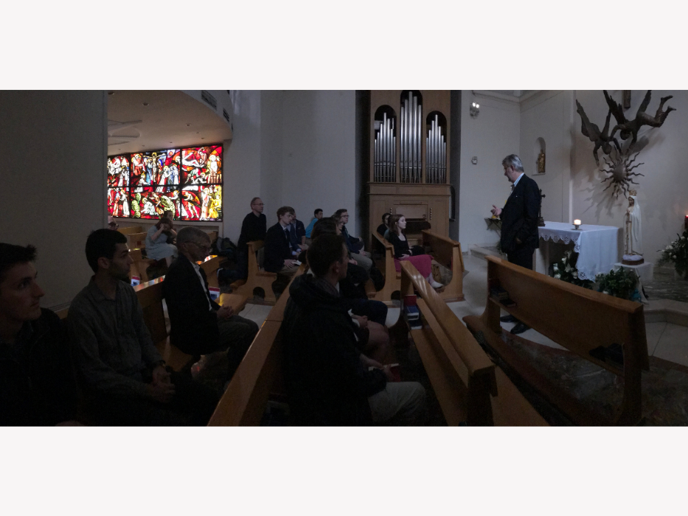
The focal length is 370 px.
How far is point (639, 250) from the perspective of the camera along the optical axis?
406 centimetres

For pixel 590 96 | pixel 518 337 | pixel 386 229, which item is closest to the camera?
pixel 518 337

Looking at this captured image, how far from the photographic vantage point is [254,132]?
13.2 ft

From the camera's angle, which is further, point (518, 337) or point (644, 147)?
point (644, 147)

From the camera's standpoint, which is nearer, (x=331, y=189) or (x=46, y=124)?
(x=46, y=124)

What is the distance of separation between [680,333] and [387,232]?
2.59 m

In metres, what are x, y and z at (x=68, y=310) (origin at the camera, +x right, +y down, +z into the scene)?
(-0.92, 0.18, 1.32)

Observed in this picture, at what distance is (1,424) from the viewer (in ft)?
3.60

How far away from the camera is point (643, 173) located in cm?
417

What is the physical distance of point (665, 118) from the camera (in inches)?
156

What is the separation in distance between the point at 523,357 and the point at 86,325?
2164mm

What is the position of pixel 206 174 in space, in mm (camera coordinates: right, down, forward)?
(-1367, -841, 3809)

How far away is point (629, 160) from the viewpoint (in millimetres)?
4554

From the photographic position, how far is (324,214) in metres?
3.49

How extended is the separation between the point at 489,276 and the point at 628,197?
9.70 feet

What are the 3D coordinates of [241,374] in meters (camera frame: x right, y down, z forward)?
(-0.30, 0.35, 1.12)

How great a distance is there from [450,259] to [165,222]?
2.59 metres

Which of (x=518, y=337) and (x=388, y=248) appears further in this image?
(x=388, y=248)

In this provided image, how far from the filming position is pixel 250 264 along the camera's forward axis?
11.6ft

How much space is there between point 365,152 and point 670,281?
3.90 meters

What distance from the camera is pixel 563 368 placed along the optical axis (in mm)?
1976

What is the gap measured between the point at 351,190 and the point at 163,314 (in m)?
2.01

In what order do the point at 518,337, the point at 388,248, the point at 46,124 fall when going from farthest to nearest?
1. the point at 388,248
2. the point at 518,337
3. the point at 46,124
